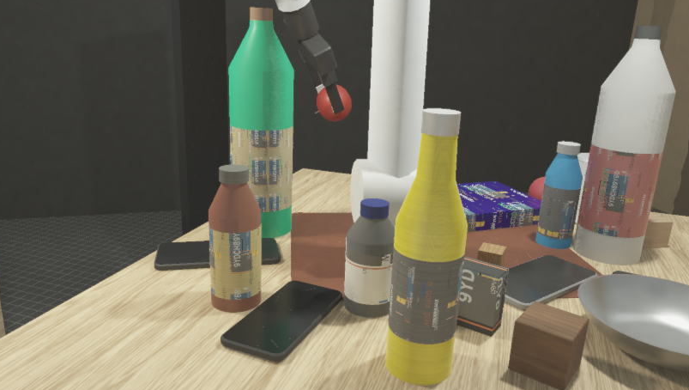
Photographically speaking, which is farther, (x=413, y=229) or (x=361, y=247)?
(x=361, y=247)

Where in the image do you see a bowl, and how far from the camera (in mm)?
[654, 319], 579 mm

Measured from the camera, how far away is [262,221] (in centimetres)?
76.3

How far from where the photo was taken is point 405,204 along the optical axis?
44.5 centimetres

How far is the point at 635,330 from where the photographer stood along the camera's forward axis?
56.0 centimetres

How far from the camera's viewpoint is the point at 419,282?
1.442 ft

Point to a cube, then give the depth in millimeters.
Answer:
[547,344], 463 millimeters

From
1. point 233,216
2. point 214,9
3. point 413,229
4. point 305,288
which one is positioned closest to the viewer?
point 413,229

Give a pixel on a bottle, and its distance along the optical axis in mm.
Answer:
[560, 198], 759 mm

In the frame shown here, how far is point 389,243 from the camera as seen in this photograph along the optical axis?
552mm

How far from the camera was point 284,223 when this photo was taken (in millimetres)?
784

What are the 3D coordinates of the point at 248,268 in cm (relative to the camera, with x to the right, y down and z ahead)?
(-10.0, 7.6, 56.4)

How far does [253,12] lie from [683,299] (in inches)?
24.17

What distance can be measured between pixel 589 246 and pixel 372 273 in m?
0.365

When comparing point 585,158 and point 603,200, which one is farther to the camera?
point 585,158

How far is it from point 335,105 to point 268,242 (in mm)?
472

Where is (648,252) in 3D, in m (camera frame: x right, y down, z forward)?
(0.443, 0.083, 0.784)

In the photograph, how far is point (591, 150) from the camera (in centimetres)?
73.8

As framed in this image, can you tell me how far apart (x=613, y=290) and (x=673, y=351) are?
145mm

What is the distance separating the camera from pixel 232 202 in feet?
1.785
